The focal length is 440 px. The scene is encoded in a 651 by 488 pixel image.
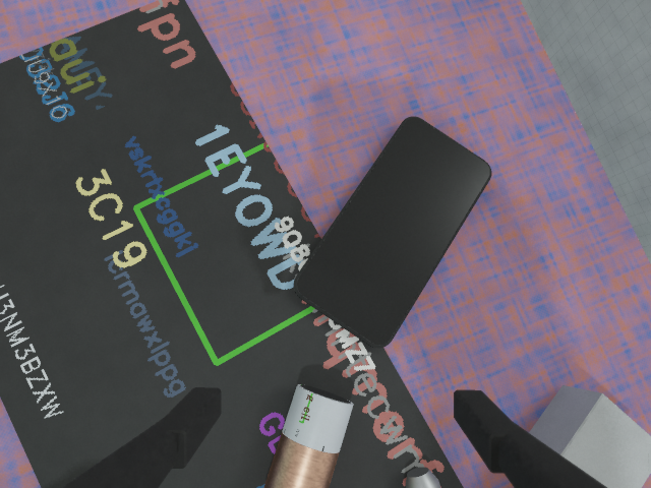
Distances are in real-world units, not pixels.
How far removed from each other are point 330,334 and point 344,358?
16 millimetres

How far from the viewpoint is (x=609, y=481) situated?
233 millimetres

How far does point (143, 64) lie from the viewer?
289 millimetres

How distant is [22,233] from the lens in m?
0.26

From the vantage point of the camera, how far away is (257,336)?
0.864ft

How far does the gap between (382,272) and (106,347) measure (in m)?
0.17

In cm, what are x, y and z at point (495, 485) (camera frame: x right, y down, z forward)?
(10.2, 14.4, 26.2)

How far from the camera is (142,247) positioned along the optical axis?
0.875 ft

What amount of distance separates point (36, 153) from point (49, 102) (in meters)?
0.03

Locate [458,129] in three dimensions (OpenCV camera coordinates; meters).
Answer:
(0.092, -0.079, 0.304)

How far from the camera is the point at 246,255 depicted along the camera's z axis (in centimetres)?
27.2

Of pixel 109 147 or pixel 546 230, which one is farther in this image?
pixel 546 230

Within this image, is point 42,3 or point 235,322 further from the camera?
point 42,3

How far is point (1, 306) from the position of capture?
0.25m

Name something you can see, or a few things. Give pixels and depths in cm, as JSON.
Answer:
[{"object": "battery", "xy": [309, 439], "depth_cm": 22.5}, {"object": "block", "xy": [596, 437], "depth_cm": 23.7}, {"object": "phone", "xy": [393, 232], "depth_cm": 27.5}]

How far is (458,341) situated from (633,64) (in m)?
0.47

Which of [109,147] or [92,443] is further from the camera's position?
[109,147]

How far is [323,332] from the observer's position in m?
0.27
